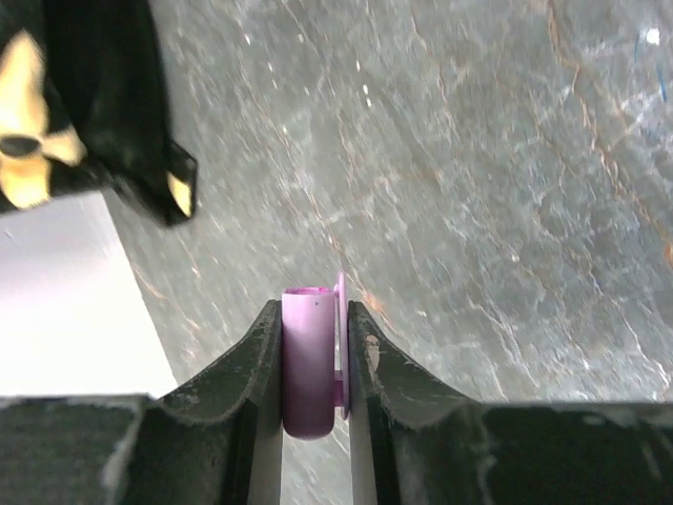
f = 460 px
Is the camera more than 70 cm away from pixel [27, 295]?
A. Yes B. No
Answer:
B
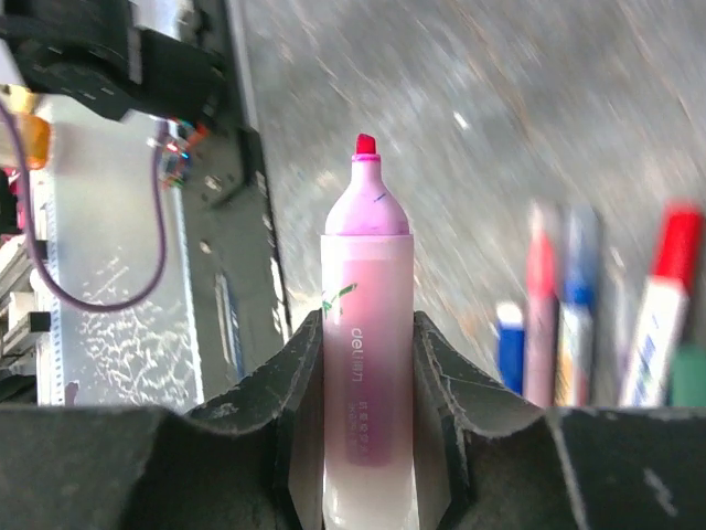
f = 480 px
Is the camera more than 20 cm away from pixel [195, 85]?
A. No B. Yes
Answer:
B
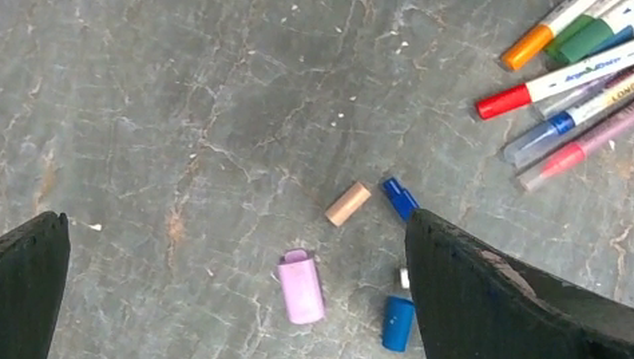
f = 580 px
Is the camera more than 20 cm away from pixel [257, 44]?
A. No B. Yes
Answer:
B
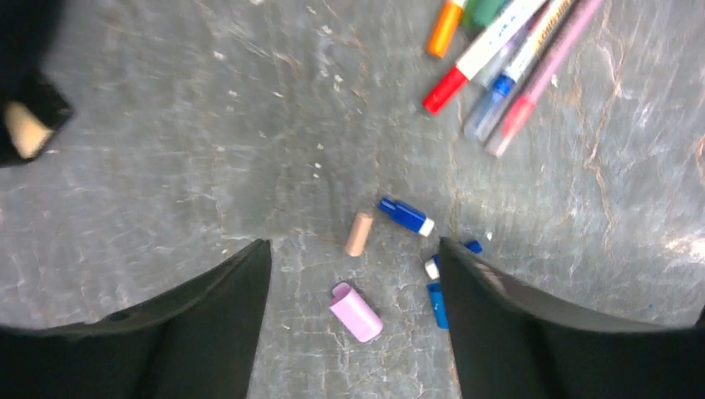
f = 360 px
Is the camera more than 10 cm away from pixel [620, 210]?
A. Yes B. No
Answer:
A
